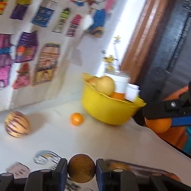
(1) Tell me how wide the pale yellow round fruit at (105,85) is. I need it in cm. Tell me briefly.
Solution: 5.4 cm wide.
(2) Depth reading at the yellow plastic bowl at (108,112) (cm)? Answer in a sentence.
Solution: It's 49.7 cm away.
